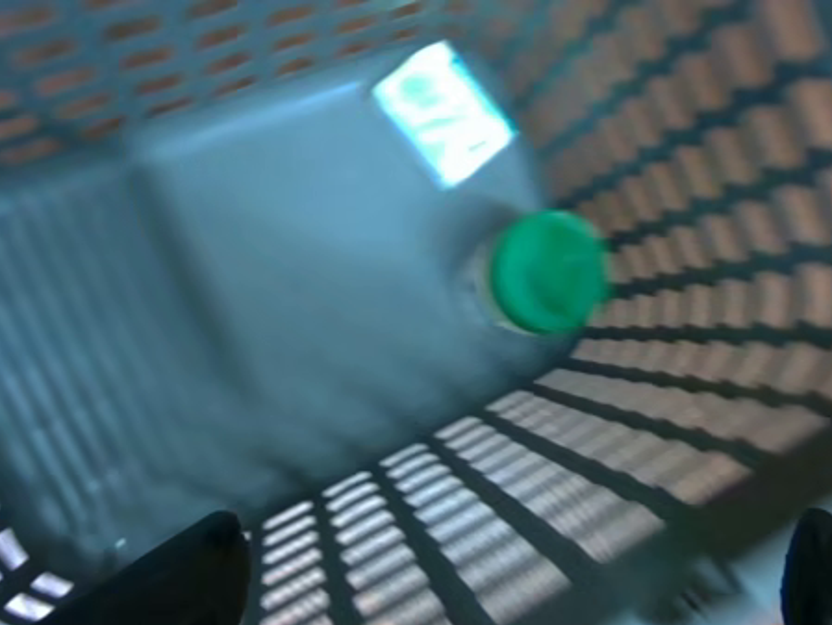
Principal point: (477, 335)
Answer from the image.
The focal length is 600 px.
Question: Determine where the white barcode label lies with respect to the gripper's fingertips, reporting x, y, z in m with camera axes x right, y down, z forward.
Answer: -0.029, -0.187, 0.296

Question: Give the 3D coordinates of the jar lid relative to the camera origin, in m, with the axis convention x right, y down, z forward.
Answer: 0.040, -0.027, 0.323

